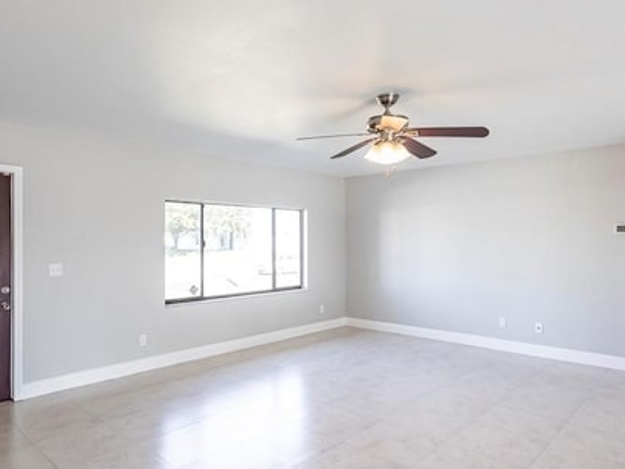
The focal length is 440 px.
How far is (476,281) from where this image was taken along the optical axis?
6.47m

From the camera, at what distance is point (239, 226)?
628cm

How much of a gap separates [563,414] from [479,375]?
1145 mm

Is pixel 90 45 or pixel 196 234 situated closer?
pixel 90 45

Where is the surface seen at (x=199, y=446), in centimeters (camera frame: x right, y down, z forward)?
(-83, 155, 310)

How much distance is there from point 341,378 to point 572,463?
7.43ft

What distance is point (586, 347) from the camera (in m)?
5.66

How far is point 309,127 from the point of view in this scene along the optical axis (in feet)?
14.5

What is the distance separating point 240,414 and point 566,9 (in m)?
3.53

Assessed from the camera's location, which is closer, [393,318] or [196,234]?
[196,234]

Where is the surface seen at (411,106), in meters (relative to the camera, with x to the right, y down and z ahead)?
(0.81, -1.06, 3.82)

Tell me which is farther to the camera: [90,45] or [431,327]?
[431,327]

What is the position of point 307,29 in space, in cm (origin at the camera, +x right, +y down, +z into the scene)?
(-4, -110, 244)

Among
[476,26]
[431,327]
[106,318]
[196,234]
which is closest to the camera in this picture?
[476,26]

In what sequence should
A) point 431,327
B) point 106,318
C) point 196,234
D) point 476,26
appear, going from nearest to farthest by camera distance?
point 476,26 < point 106,318 < point 196,234 < point 431,327

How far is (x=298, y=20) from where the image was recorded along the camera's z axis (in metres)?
2.34

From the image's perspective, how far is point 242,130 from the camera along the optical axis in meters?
4.46

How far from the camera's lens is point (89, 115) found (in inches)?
151

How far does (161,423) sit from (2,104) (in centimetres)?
292

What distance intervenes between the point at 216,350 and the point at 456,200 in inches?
158

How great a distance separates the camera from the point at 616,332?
17.9ft

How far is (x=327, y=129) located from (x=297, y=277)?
128 inches

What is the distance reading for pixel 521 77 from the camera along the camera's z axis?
326cm
